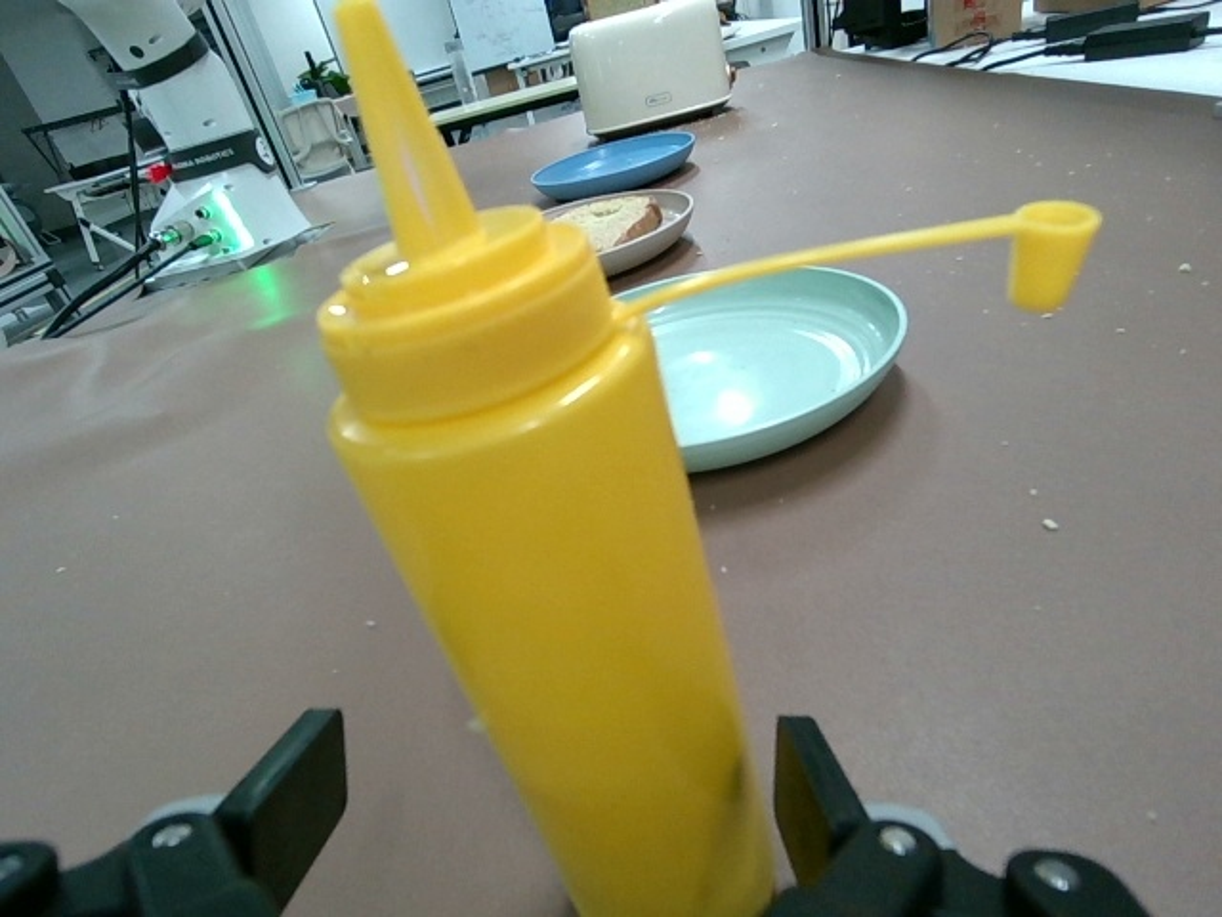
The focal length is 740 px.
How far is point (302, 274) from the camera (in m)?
0.845
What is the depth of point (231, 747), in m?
0.242
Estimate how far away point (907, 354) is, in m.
0.360
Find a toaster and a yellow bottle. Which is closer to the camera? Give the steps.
Toaster: pixel (650, 62), depth ~ 110.1 cm
Yellow bottle: pixel (554, 631), depth ~ 10.3 cm
Compare the depths: 10.3 < 110.1
Answer: yellow bottle
